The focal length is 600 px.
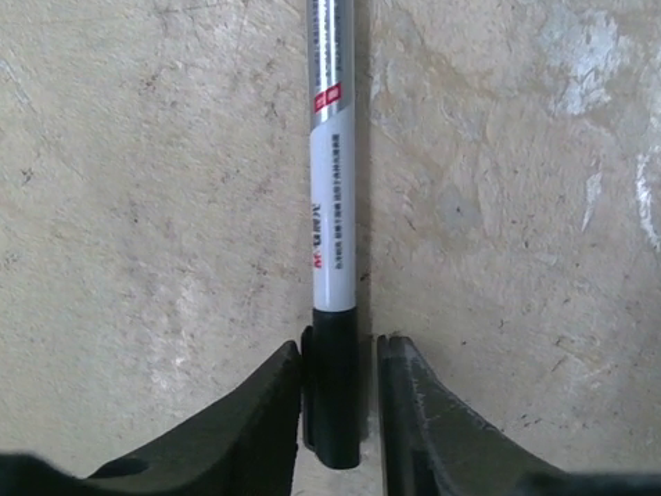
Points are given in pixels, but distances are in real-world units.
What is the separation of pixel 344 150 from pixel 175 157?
4.5cm

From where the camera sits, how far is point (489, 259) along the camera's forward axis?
14.1 centimetres

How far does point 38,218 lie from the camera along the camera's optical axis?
0.163 metres

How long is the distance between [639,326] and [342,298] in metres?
0.072

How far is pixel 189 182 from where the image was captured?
0.502 feet

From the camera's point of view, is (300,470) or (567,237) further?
(300,470)

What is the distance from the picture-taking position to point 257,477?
0.078 meters

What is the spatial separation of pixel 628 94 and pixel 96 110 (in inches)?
5.04

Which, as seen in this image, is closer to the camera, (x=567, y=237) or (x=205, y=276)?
(x=567, y=237)

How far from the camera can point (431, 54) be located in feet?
0.443

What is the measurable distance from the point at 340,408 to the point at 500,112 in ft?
0.263

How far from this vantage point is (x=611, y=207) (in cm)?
13.3

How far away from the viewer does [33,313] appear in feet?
0.557

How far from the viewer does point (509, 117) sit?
0.134 meters

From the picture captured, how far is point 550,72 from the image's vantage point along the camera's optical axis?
0.130 meters

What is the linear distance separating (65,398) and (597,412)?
14.4 centimetres

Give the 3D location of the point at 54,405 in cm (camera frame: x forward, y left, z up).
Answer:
(17.4, 7.7, -4.5)

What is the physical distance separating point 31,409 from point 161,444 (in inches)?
4.40

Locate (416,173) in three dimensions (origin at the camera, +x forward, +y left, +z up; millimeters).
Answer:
(141, -21, 18)

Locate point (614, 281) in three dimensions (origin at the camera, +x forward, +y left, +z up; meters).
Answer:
(0.137, -0.068, -0.008)
